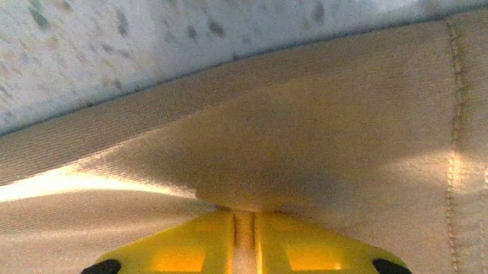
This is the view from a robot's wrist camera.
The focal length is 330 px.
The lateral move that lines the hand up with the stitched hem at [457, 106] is 1.7 in right.
